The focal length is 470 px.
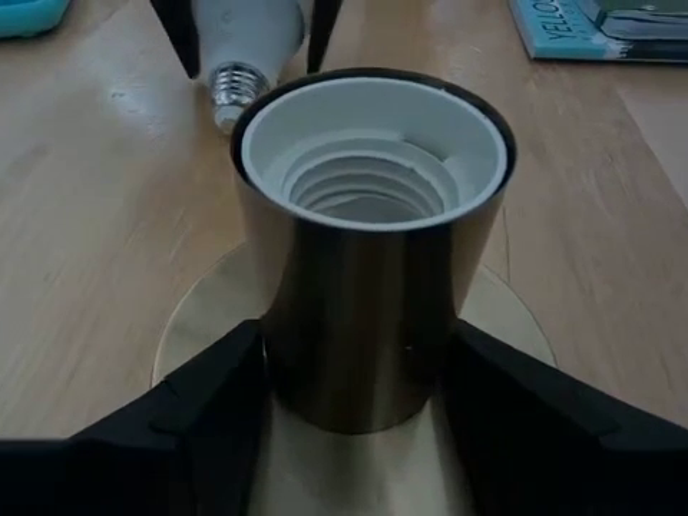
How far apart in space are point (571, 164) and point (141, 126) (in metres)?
0.189

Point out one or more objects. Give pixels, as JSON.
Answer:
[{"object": "socket", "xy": [371, 228]}]

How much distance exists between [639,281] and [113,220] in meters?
0.183

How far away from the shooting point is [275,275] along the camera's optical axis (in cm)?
7.6

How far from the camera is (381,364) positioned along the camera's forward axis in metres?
0.085

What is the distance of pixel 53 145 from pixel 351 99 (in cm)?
17.7

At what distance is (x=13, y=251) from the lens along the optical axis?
156mm

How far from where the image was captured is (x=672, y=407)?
12.6 centimetres

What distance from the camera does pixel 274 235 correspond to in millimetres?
69

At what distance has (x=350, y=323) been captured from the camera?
7.5cm

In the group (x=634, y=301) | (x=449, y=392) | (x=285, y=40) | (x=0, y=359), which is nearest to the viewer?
(x=449, y=392)

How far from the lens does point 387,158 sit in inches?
3.39

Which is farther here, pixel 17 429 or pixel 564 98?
pixel 564 98

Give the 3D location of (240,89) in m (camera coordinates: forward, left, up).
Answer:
(0.196, 0.045, 0.072)

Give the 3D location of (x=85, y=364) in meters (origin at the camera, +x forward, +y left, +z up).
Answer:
(0.128, 0.075, -0.031)

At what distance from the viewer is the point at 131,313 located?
0.460 feet

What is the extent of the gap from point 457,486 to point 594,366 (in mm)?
58

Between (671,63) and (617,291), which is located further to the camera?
(671,63)
